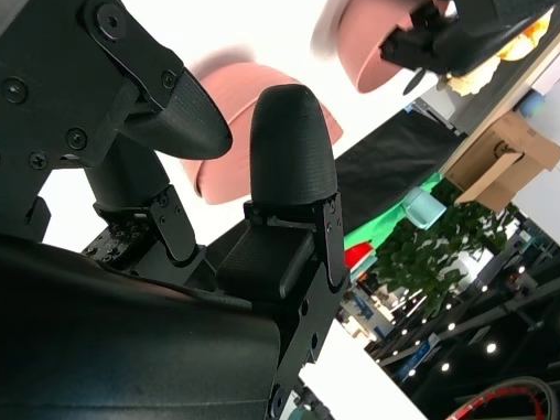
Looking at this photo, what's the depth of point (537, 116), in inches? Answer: 82.7
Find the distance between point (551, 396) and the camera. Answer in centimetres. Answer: 325.5
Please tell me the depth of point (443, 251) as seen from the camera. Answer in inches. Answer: 147.2
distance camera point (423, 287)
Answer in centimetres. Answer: 378.6
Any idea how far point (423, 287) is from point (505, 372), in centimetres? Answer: 151.5
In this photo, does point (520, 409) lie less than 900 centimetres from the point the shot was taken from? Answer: yes
